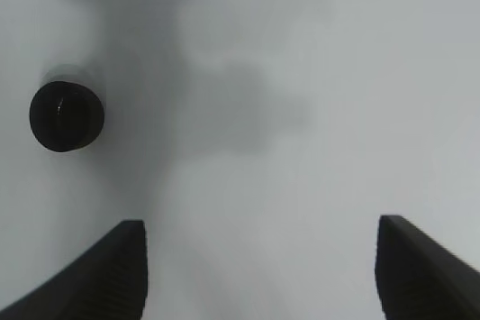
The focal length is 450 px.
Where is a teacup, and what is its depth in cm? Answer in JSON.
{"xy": [67, 116], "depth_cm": 33.8}
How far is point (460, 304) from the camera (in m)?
0.076
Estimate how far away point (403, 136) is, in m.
0.309
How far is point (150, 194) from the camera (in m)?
0.346
